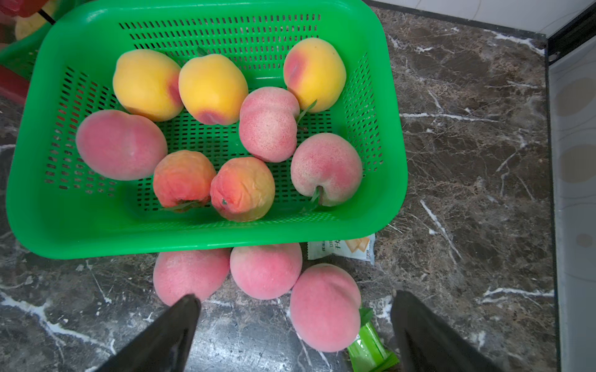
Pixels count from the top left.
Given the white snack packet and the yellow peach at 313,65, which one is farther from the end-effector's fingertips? yellow peach
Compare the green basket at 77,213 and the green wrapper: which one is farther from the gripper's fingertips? green basket
